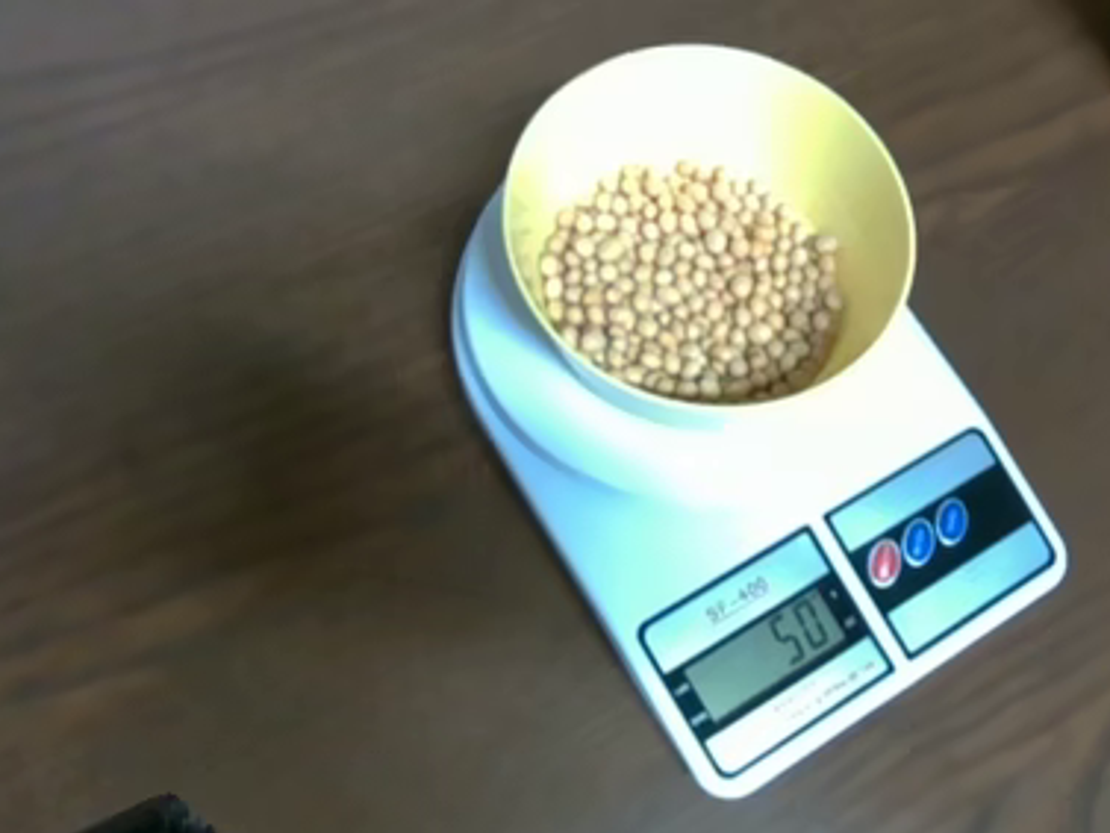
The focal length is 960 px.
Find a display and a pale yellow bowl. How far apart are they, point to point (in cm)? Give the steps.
Display: at (784, 643), depth ~ 30.6 cm
Pale yellow bowl: at (672, 104), depth ~ 30.1 cm
Gap in the image plane ~ 17.4 cm
Depth gap = 30.6 - 30.1 = 0.5 cm
Straight-line distance = sqrt(gap in the image plane**2 + depth gap**2) = sqrt(17.4**2 + 0.5**2) = 17.4 cm
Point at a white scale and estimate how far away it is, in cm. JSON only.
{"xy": [805, 548], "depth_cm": 31.3}
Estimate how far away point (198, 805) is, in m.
0.288
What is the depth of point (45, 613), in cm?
29.8
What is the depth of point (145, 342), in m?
0.328
